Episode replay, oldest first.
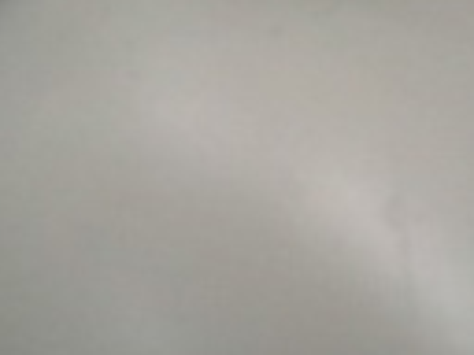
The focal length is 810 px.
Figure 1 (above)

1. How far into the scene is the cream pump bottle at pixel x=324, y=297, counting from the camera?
around 5.5 centimeters
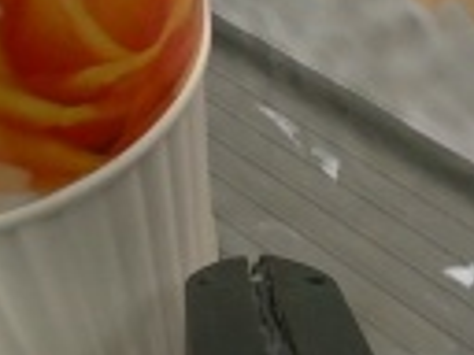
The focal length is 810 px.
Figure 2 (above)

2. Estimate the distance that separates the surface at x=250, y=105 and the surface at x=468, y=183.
around 6.7 centimeters
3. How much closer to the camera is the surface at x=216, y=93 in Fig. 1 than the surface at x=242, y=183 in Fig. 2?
16.6 centimeters
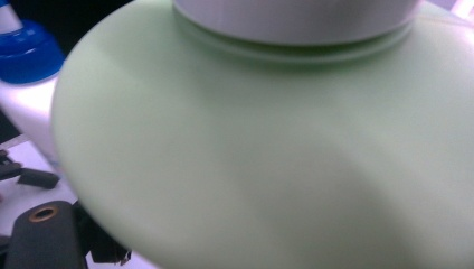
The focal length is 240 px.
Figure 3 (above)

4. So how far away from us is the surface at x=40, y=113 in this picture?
around 14.5 centimeters
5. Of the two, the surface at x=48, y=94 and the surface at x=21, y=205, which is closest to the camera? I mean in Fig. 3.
the surface at x=48, y=94
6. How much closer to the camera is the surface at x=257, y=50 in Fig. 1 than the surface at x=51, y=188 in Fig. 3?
25.9 centimeters
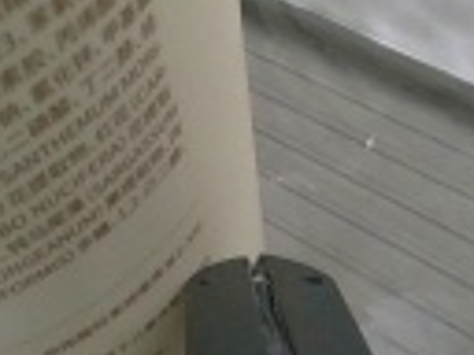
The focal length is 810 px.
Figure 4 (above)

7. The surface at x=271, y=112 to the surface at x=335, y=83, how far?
around 1.8 centimeters
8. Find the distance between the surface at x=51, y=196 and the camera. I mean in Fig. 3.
around 31.9 centimeters
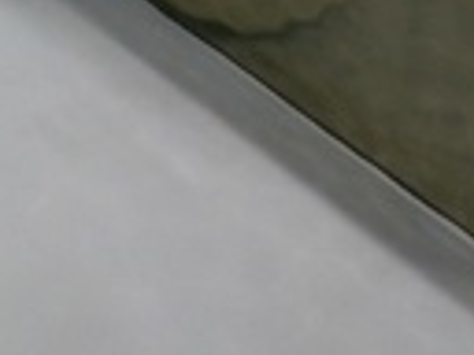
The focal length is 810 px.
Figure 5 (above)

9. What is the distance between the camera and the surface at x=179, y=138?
around 24.6 centimeters
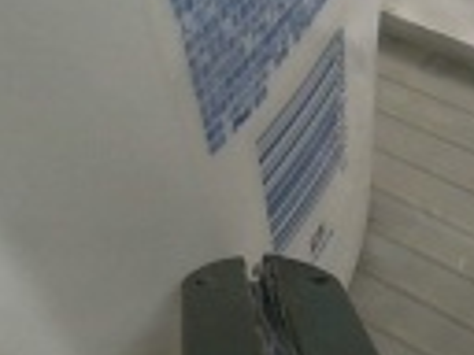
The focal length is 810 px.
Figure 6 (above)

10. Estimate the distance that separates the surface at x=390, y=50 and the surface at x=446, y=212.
around 5.0 centimeters
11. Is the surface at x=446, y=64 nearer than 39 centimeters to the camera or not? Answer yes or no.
yes
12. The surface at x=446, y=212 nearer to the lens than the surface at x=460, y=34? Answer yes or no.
yes
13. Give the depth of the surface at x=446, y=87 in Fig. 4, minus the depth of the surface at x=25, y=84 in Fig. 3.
5.5 centimeters
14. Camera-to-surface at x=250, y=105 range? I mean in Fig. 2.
around 24.6 centimeters
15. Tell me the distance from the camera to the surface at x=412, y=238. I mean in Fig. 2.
around 21.5 centimeters
